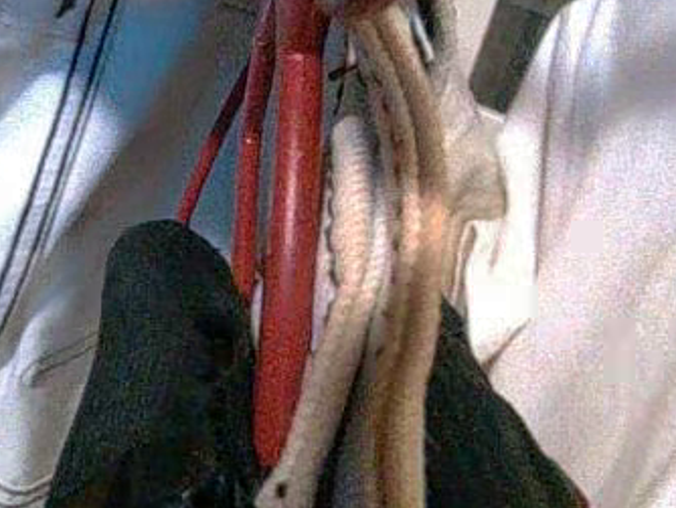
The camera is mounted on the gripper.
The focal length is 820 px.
If I'm looking through this camera, how far away is the spot at (424, 274) in centimeters? Leave out the unit.
=> 6.4
How far does the spot at (371, 160) lie from the point of view of this shot in centimeters? Leave out the unit.
=> 6.7
By what amount is the spot at (543, 75) deeper than the spot at (407, 225) in centimeters? Leave out the unit.
=> 25.0
Is the separation between the spot at (652, 456) and the camera under 10 cm? Yes or no?
=> No
I'm trying to figure out if the spot at (602, 73) or the spot at (387, 312) is closer to the camera. Which?
=> spot at (387, 312)
What's the straight distance from the spot at (652, 456) over to the spot at (407, 225) in centimeters? Leave out the unit.
=> 23.1
